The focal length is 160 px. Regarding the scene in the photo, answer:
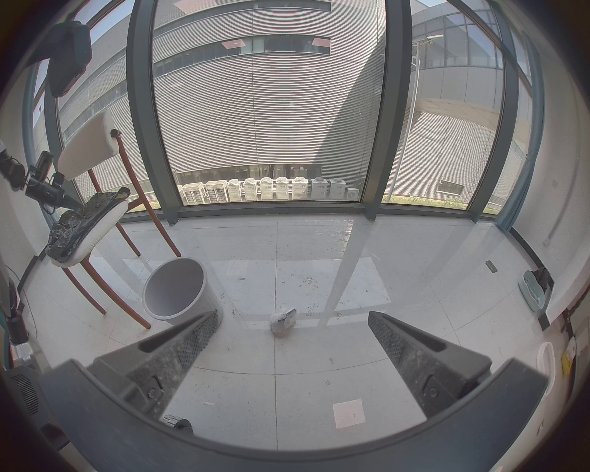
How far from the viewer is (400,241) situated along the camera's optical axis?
0.93 meters

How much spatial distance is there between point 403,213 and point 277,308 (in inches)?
48.42

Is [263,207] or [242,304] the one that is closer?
[242,304]

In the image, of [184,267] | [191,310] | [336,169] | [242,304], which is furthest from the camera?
[336,169]

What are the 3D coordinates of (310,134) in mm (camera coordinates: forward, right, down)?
(877, 92, -634)

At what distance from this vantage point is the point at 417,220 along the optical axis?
113.8 cm

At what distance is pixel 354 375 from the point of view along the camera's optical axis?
41.3 cm

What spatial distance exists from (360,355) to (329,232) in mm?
686

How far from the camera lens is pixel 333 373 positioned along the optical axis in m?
0.42

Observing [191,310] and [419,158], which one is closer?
[191,310]

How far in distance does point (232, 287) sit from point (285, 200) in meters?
0.72

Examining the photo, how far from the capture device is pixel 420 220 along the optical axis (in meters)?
1.13

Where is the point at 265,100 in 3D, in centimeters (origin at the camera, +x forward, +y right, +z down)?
(73.3, -17.4, -78.5)

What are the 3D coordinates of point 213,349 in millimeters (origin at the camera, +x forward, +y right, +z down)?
(466, -300, 406)

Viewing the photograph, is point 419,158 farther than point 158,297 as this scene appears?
Yes

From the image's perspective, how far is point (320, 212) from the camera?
44.40 inches

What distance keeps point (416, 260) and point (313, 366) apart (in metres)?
0.82

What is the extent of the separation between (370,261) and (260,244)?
61.9cm

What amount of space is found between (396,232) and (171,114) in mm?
1702

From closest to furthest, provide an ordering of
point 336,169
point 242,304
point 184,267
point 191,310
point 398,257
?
point 191,310, point 184,267, point 242,304, point 398,257, point 336,169

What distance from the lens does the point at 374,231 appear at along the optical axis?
100.0 centimetres

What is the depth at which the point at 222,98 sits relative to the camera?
69.3 centimetres

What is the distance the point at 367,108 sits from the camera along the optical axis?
0.77 m
